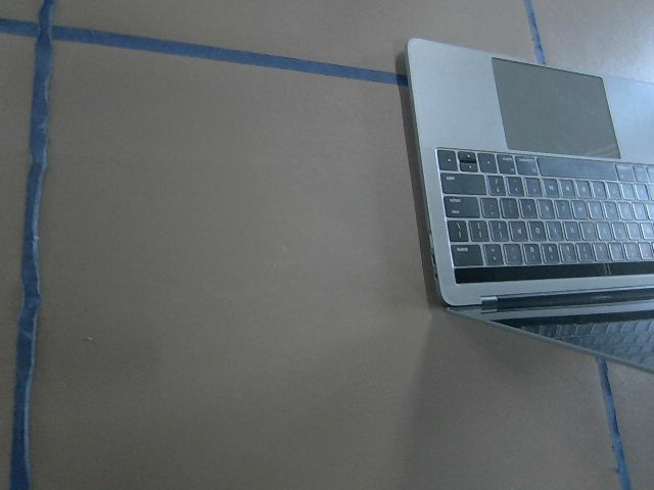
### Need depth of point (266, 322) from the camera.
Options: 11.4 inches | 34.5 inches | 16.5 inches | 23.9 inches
11.4 inches

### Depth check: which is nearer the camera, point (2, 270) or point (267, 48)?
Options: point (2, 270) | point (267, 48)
point (2, 270)

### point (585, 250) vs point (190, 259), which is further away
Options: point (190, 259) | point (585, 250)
point (585, 250)

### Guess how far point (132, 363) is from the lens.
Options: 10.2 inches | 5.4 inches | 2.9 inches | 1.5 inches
10.2 inches

